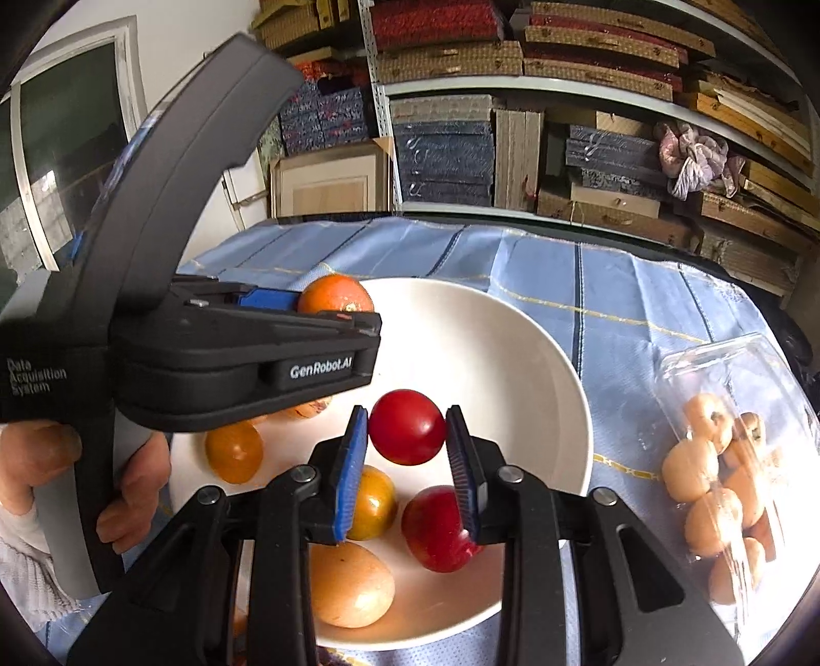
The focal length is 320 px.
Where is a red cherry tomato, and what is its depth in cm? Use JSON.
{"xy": [405, 426], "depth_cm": 11.1}
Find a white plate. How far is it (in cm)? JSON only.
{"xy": [456, 345], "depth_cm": 23.1}
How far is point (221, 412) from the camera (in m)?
0.062
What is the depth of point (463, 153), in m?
1.025
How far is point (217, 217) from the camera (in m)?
1.188
